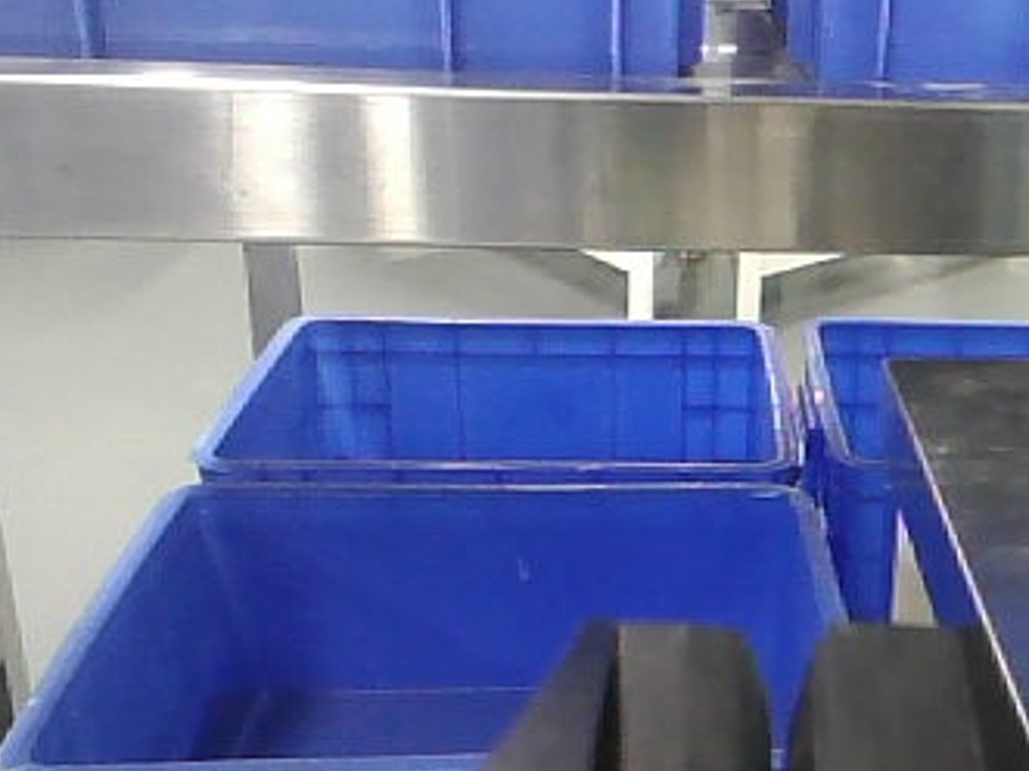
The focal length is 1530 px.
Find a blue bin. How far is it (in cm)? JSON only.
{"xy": [352, 399], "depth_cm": 135.9}
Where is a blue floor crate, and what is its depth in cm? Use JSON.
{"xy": [299, 663], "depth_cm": 106.3}
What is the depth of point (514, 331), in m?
1.341
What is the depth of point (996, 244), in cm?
59.1
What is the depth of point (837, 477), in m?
1.101
